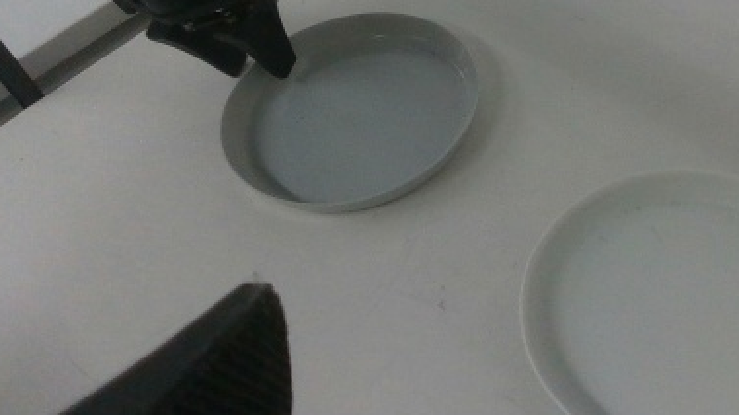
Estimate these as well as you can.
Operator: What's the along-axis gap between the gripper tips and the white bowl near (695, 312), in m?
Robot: About 0.327 meters.
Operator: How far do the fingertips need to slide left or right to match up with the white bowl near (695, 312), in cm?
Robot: 9.8 centimeters right.
